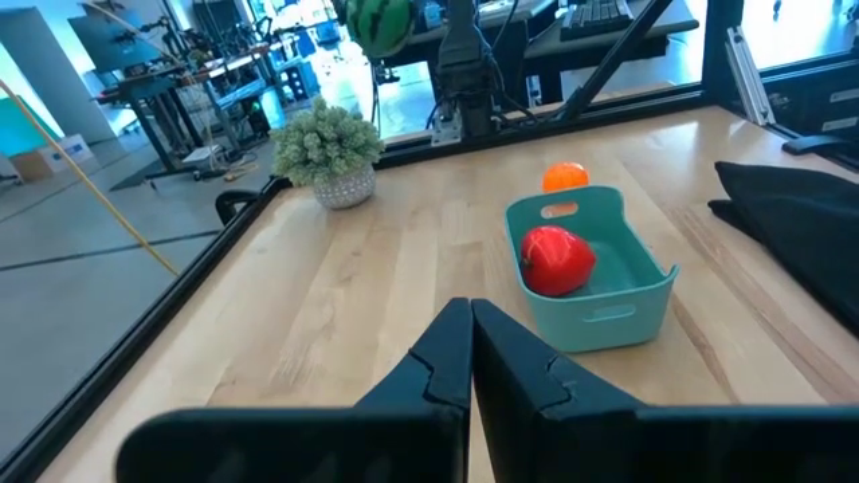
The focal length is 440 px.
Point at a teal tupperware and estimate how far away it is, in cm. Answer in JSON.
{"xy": [610, 315], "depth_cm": 28.5}
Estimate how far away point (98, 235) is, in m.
3.21
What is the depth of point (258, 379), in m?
0.37
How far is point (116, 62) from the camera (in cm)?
344.0
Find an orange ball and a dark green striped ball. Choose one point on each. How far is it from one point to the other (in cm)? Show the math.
Orange ball: pixel (565, 176), depth ≈ 48.4 cm
Dark green striped ball: pixel (377, 34), depth ≈ 34.9 cm
Gap across the image ≈ 21.4 cm
Depth gap = 48.4 - 34.9 = 13.5 cm
Distance = √(gap across the image² + depth gap²) = √(21.4² + 13.5²) = 25.3 cm
